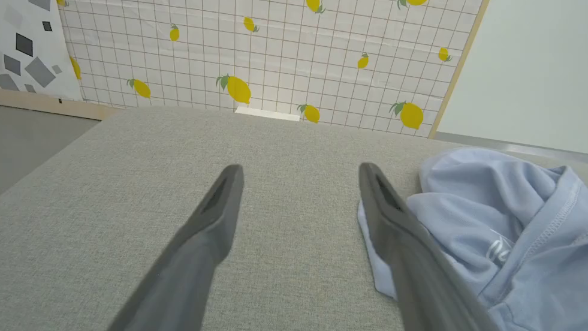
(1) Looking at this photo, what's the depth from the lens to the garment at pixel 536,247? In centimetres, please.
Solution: 21.2 cm from the camera.
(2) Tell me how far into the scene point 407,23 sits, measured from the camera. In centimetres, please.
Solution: I'd say 82.4 cm.
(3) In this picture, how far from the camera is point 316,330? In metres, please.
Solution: Somewhere near 0.211 m.
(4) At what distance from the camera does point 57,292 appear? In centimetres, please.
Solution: Roughly 20.9 cm from the viewpoint.
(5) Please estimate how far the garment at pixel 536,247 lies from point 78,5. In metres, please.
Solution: Straight line: 1.176 m.
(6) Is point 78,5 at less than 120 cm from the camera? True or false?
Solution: True
